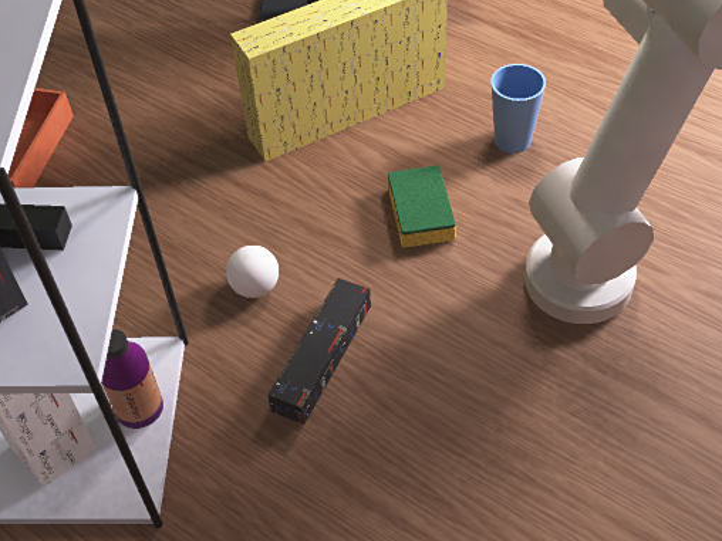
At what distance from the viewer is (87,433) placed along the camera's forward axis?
1.18m

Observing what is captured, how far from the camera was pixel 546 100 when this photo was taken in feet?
5.09

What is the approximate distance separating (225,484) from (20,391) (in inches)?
12.48

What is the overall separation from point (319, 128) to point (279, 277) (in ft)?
0.84

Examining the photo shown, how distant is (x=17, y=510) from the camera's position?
116.5 cm

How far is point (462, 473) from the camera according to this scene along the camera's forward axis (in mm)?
1184

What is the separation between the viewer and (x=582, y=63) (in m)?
1.60

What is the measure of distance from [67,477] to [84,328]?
290mm

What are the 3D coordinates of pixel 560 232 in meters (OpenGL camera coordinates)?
(0.231, 0.044, -1.217)

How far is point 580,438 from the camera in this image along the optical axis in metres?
1.21

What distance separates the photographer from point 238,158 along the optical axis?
1.51 meters

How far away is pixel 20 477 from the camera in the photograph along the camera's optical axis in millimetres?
1190

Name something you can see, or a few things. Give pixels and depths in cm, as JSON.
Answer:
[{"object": "bottle", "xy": [131, 384], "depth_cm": 115.2}, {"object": "box", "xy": [320, 351], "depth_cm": 124.7}]

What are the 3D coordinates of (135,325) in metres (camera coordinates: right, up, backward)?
(-0.286, -0.070, -1.330)
